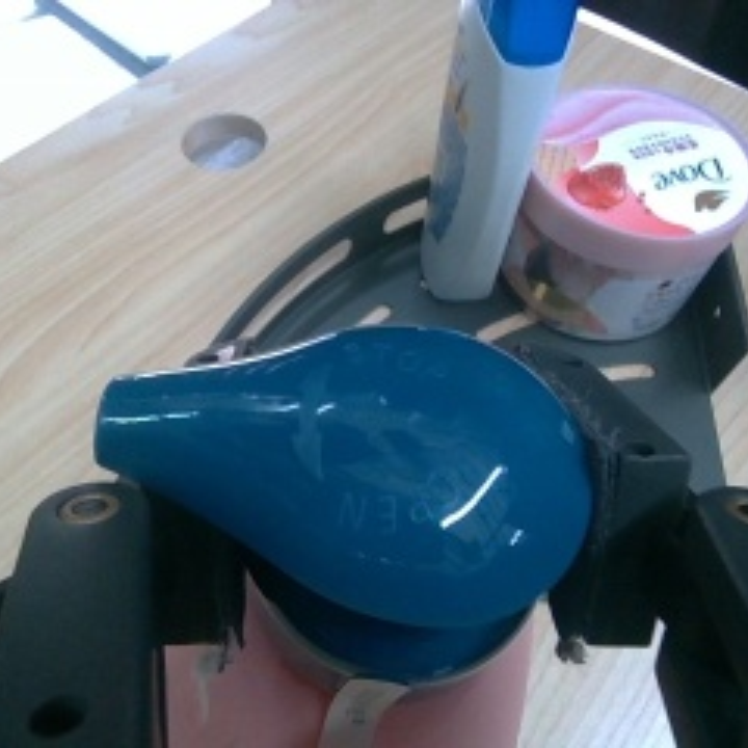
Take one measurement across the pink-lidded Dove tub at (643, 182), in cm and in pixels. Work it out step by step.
Real span ~ 11.1 cm
Edge pixels: (593, 337), (673, 98)
Span in pixels = sqrt((673 - 593)**2 + (337 - 98)**2) = 252 px
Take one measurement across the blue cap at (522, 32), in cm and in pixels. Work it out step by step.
Real span ~ 2.5 cm
Edge pixels: (490, 32), (571, 32)
Span in pixels = 571 - 490 = 81 px
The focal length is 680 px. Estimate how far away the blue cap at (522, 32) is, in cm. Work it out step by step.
Depth = focal length * real span / span in pixels = 680 * 2.5 / 81 = 21.0 cm
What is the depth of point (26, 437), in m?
0.295
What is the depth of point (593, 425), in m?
0.083
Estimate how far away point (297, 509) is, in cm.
7.3
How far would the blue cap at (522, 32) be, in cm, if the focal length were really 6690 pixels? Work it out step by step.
Depth = focal length * real span / span in pixels = 6690 * 2.5 / 81 = 206.5 cm
